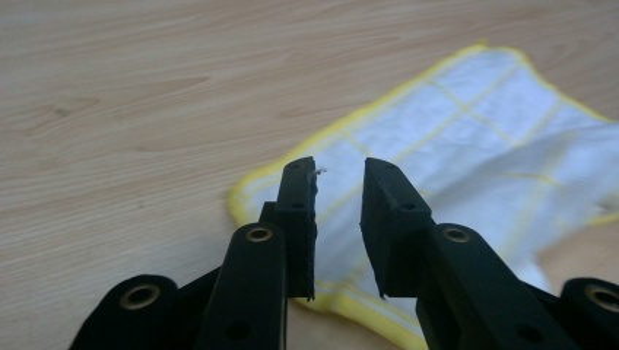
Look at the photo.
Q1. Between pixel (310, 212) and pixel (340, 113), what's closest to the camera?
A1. Pixel (310, 212)

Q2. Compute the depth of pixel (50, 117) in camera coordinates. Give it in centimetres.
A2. About 19.4 cm

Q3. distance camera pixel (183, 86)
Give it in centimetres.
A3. About 22.3 cm

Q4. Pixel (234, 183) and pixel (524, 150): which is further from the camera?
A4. Pixel (524, 150)

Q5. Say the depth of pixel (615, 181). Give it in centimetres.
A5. About 21.3 cm

